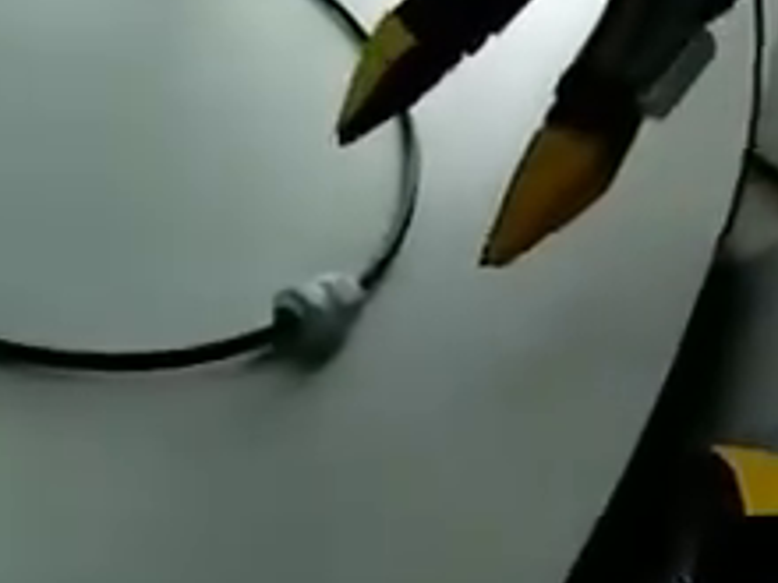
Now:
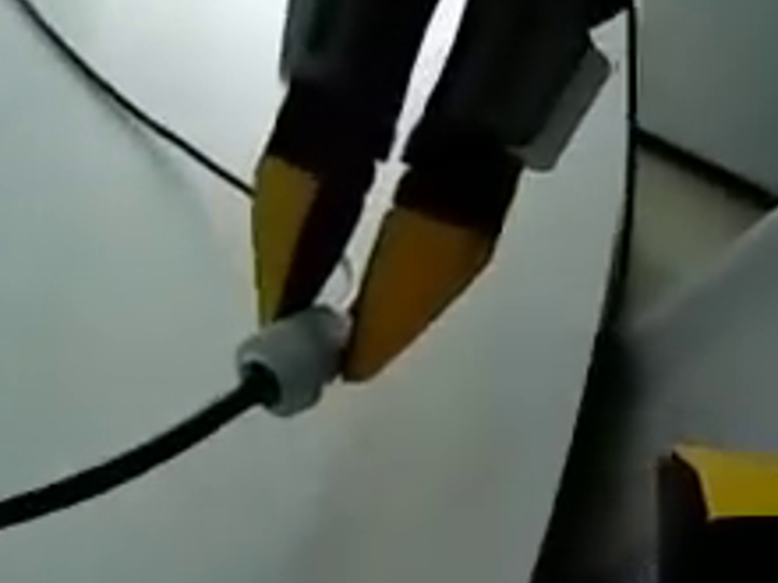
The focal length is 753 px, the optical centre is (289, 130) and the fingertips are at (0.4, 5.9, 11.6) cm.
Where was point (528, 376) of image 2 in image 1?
[646, 285]
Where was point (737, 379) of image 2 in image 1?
out of view
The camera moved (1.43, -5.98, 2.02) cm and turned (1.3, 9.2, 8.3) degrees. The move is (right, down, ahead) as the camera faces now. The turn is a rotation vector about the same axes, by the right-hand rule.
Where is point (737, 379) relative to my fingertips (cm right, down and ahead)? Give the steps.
In image 1: out of view, so can't triangulate
Estimated depth ~ 28.6 cm
Right of the camera ~ 20.5 cm
Down from the camera ~ 11.4 cm
Offset = (right, down, depth) - fingertips = (20.5, 11.4, 28.6) - (0.4, 5.9, 11.6) = (20.1, 5.5, 17.0) cm
If I closed now, would that point be between the fingertips? no
